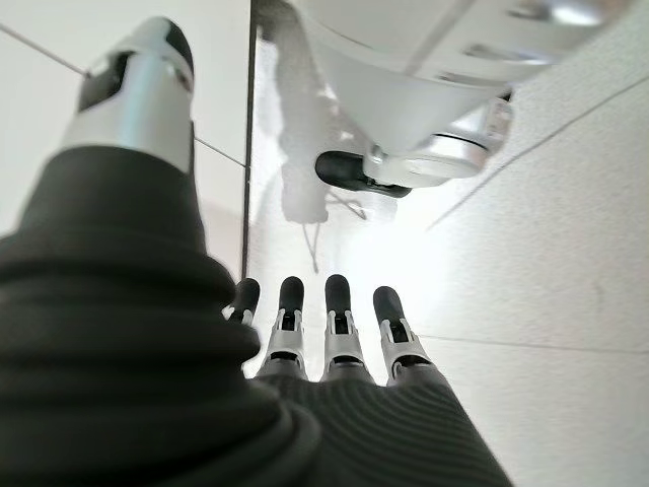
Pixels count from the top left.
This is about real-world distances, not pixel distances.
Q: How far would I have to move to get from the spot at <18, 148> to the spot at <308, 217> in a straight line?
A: 437 mm
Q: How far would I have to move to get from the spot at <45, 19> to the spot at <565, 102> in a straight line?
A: 702 mm
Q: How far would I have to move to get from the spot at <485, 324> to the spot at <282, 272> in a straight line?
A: 369 mm
